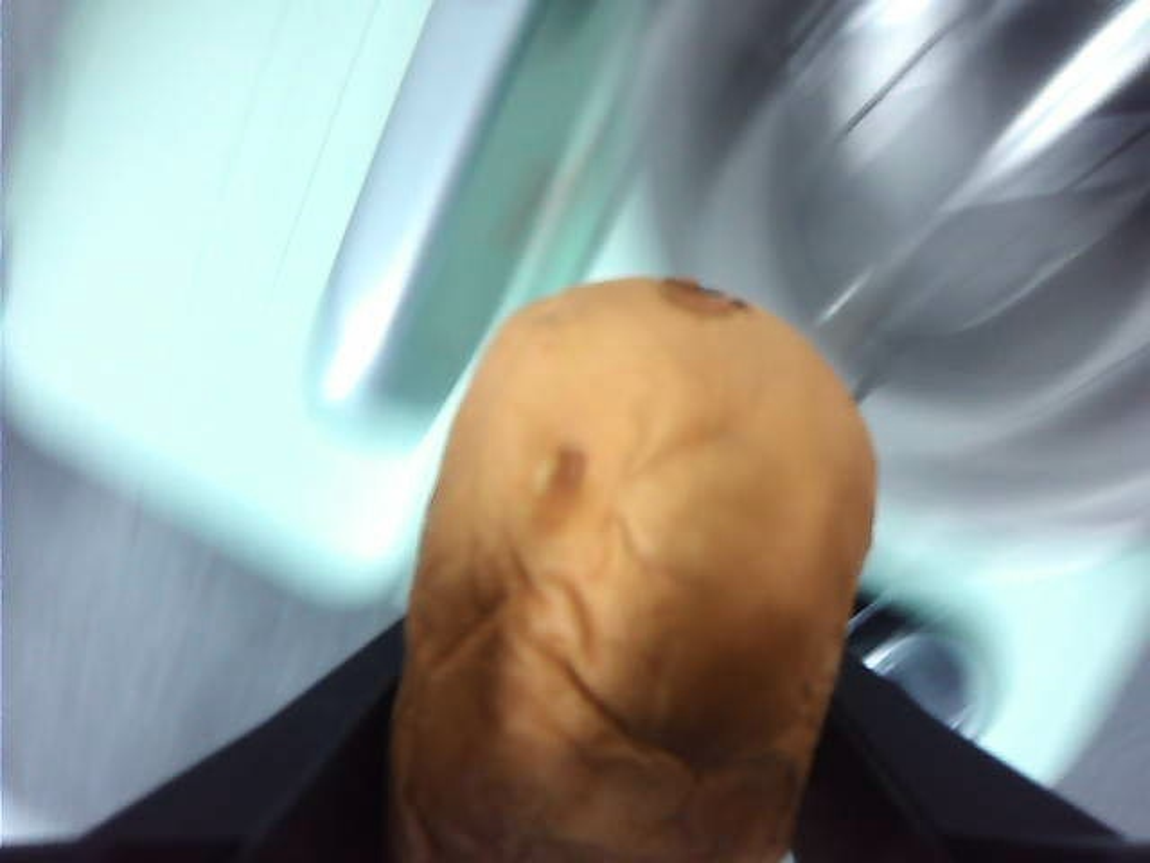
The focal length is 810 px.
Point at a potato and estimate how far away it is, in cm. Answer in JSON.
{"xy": [649, 529], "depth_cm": 6.9}
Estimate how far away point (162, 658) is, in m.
0.357
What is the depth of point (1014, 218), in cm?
20.7
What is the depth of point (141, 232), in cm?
24.8
